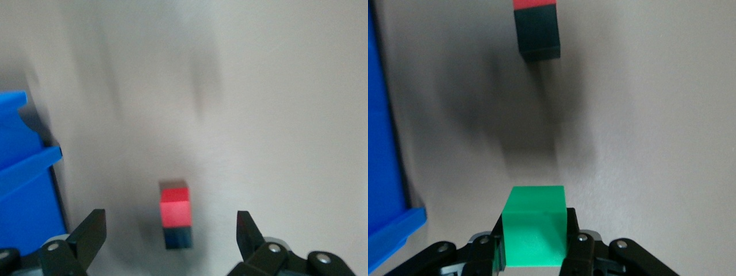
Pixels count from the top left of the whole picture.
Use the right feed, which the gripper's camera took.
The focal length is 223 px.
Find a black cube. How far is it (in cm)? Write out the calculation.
Position in the image: (537, 34)
Edges: (517, 36), (558, 30)
Size in pixels = sqrt((558 - 517)**2 + (36 - 30)**2) = 41 px
Actual size ~ 3.1 cm
Depth = focal length * actual size / size in pixels = 223 * 3.1 / 41 = 16.9 cm
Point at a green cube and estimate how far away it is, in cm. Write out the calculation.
Position in the image: (535, 226)
Edges: (502, 226), (566, 226)
Size in pixels = 566 - 502 = 64 px
Actual size ~ 3.5 cm
Depth = focal length * actual size / size in pixels = 223 * 3.5 / 64 = 12.2 cm
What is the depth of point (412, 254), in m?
0.231
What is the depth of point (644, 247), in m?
0.223
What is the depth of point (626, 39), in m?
0.208
